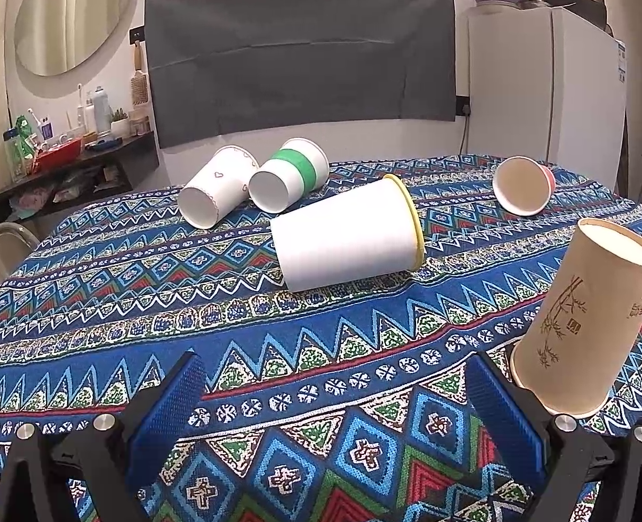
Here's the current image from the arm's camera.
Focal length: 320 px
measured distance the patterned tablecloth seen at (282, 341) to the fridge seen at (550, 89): 107.6 centimeters.
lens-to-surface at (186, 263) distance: 27.7 centimeters.
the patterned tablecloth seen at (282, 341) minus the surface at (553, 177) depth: -15.6 centimeters.
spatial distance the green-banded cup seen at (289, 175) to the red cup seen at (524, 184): 28.1 centimeters.
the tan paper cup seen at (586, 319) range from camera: 10.4 centimeters.
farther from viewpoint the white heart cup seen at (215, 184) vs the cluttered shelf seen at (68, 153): The cluttered shelf.
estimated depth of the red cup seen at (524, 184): 32.8 centimeters.
